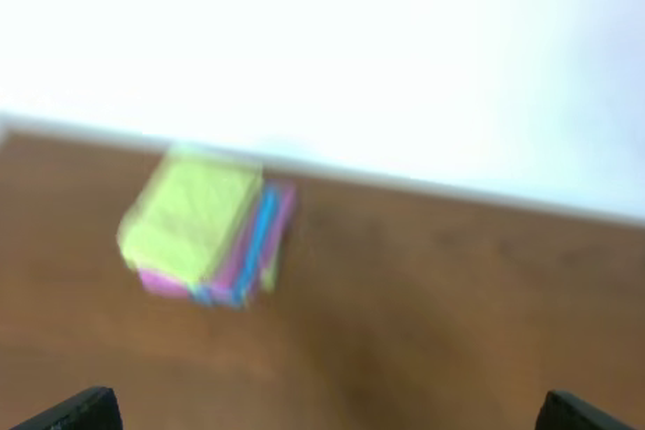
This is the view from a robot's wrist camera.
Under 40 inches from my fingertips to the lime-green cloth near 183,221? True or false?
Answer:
true
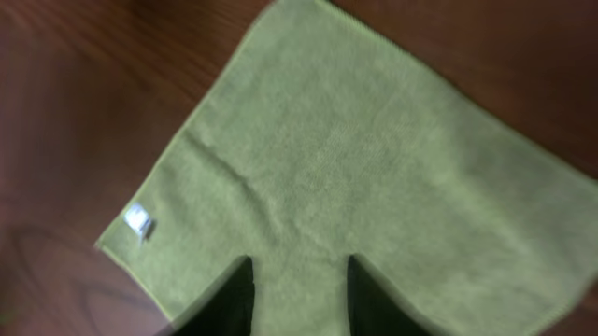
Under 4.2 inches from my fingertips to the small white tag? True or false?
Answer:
false
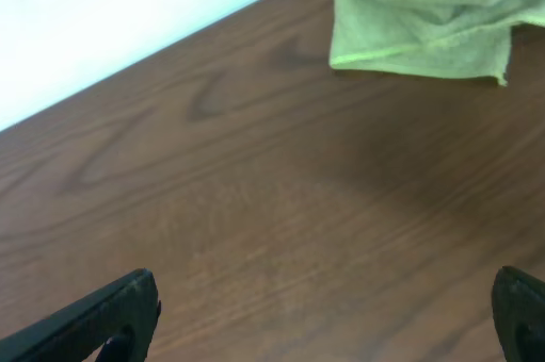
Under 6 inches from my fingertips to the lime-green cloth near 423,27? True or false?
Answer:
false
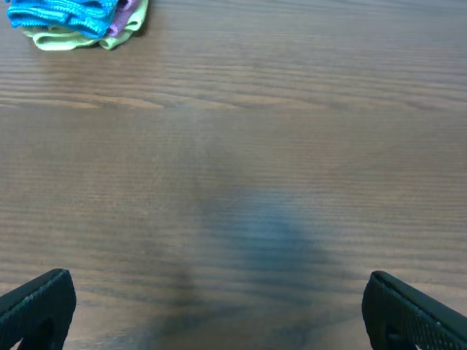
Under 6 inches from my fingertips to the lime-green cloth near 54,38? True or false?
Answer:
false
